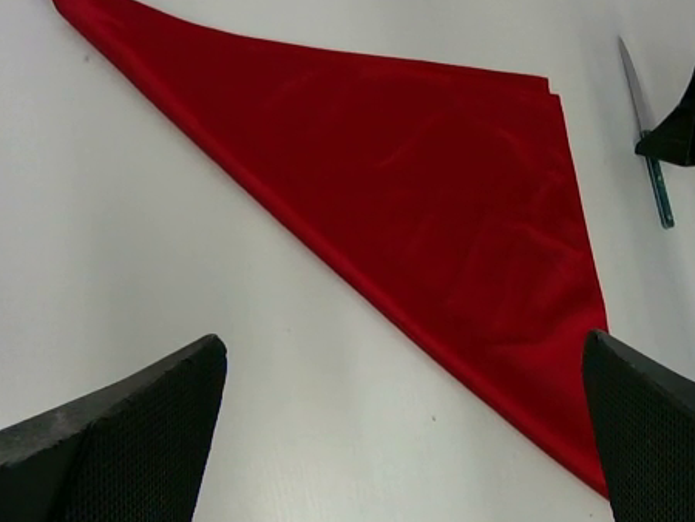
Depth reading at pixel (595,513), in mm?
Answer: 516 millimetres
Depth reading at pixel (683,17), in mm?
Answer: 762 millimetres
Depth reading at pixel (267,77), in mm?
Answer: 480 millimetres
Depth reading at pixel (510,399), in mm?
Answer: 497 millimetres
Depth reading at pixel (142,175), in mm?
Answer: 425 millimetres
Depth reading at pixel (132,408), in mm?
Answer: 103 millimetres
What's the camera's distance to pixel (34,470), in mm?
Answer: 78 millimetres
